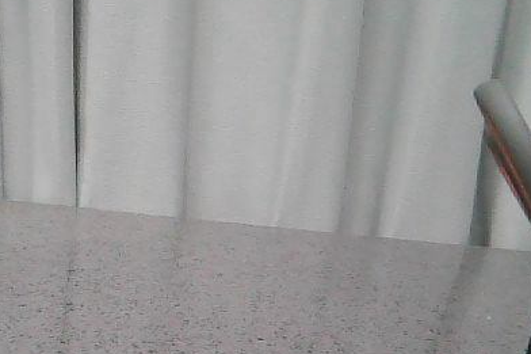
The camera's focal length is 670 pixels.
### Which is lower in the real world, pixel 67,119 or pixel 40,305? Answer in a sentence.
The one that's lower is pixel 40,305.

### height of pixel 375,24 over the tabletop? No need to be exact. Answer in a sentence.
Relative to the tabletop, the height of pixel 375,24 is 20 centimetres.

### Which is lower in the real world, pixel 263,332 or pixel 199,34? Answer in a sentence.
Of pixel 263,332 and pixel 199,34, pixel 263,332 is lower.

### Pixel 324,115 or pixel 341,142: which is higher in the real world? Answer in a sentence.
Of pixel 324,115 and pixel 341,142, pixel 324,115 is higher.

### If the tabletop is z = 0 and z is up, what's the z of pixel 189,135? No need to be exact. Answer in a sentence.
Relative to the tabletop, the height of pixel 189,135 is 8 centimetres.

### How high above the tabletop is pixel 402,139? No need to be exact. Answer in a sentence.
Pixel 402,139 is 10 centimetres above the tabletop.

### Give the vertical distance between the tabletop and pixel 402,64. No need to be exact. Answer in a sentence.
Relative to the tabletop, the height of pixel 402,64 is 17 centimetres.

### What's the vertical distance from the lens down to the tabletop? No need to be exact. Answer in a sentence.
The camera is 17 centimetres above the tabletop.

